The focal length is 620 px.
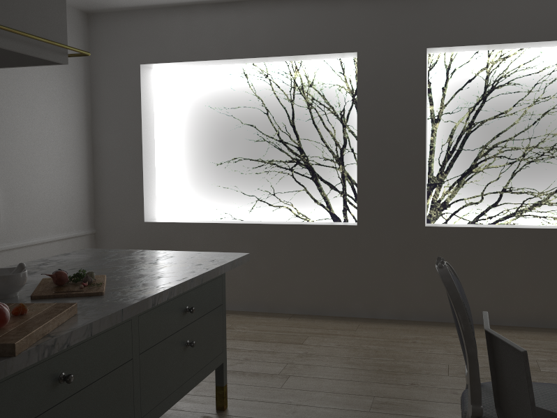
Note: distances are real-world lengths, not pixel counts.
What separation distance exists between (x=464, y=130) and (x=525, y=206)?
0.73 meters

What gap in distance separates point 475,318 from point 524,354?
3.27 metres

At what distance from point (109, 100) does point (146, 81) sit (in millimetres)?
332

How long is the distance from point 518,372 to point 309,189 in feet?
12.4

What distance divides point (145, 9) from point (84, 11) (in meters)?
0.50

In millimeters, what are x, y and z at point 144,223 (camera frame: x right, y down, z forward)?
(-1088, 117, 5047)

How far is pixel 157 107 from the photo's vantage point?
539 centimetres

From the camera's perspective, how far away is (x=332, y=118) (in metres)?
4.98

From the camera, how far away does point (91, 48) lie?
5.06 metres

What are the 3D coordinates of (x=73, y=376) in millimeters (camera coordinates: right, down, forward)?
(-551, 449, 1665)

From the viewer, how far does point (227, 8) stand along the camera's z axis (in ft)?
15.5

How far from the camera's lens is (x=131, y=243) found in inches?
200

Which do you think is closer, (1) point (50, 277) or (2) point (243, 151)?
(1) point (50, 277)

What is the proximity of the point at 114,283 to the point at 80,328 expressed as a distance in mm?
599

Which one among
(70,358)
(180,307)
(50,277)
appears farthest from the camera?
(180,307)

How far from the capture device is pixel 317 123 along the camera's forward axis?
5021 mm

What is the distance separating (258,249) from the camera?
480 centimetres

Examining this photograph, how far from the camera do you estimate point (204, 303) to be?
2.62m

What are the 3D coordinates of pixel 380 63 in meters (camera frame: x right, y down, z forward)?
(0.73, -1.04, 4.45)

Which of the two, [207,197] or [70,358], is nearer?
[70,358]

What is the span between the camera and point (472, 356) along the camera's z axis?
1.83 metres

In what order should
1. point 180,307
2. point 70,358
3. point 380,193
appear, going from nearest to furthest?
point 70,358, point 180,307, point 380,193

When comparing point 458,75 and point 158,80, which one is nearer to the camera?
point 458,75
